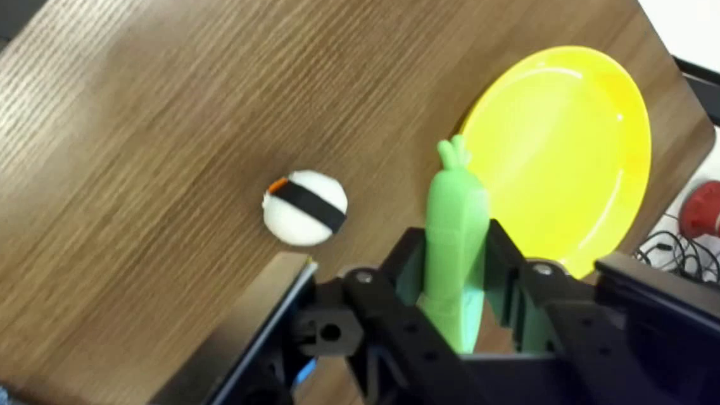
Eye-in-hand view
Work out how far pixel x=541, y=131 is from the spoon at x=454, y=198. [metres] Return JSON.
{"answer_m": 0.21}
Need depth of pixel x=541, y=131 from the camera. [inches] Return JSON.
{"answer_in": 13}
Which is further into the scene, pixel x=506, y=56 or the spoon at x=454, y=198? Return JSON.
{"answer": "pixel x=506, y=56"}
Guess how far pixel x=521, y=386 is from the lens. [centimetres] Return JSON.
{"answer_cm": 9}
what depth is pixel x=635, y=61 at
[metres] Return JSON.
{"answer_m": 0.36}
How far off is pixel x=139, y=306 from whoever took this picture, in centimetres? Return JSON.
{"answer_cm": 28}
